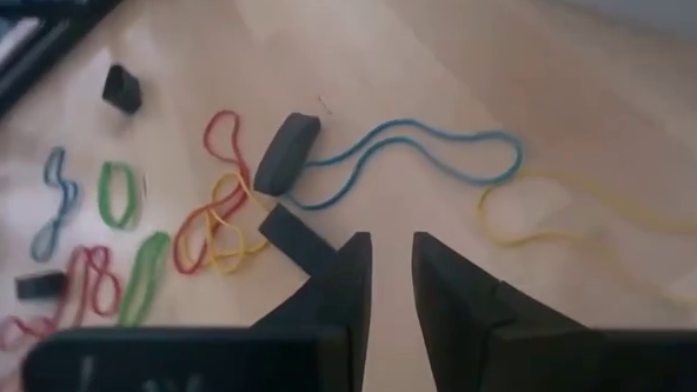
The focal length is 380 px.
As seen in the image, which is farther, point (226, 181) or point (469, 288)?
point (226, 181)

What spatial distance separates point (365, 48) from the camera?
26.3 centimetres

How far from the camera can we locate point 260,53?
0.311m

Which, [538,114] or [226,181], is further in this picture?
[226,181]

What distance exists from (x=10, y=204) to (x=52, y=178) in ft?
0.235

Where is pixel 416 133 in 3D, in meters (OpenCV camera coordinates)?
(0.040, -0.036, 0.222)

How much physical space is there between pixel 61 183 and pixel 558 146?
43.5cm

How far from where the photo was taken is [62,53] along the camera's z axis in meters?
0.479

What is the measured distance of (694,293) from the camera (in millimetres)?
143

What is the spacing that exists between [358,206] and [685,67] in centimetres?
17.0

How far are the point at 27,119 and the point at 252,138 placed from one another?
0.375m

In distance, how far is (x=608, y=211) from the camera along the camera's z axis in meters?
0.165

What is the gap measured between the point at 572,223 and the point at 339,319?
150mm

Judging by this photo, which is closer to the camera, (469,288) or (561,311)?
(469,288)

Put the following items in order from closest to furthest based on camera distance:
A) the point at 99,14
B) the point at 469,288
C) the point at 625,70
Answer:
the point at 469,288
the point at 625,70
the point at 99,14

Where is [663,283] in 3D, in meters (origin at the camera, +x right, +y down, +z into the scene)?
(0.125, 0.035, 0.149)

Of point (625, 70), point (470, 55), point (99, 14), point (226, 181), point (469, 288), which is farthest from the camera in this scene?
point (99, 14)

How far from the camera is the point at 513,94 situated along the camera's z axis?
0.203 meters

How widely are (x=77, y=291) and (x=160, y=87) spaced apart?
19.1 centimetres

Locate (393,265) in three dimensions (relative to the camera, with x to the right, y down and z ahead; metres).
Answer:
(0.024, 0.036, 0.201)

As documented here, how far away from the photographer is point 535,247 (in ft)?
0.570

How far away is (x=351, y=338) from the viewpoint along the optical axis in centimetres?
6.3

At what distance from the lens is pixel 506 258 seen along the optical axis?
178 millimetres
